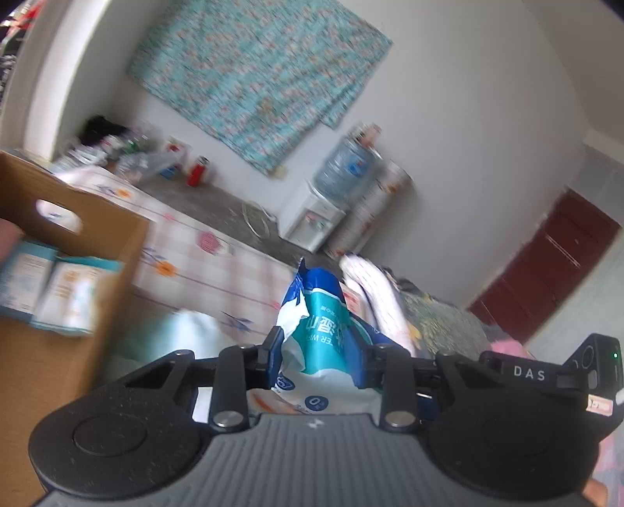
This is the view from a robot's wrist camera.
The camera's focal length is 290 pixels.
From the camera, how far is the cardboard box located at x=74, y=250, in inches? 12.1 inches
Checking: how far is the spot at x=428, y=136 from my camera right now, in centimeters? 175.2 centimeters
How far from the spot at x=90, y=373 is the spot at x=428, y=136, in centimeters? 208.9 centimeters
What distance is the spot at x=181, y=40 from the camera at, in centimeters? 116.7 centimeters
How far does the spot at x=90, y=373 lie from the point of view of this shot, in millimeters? 170 millimeters
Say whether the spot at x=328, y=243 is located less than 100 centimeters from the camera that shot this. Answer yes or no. No
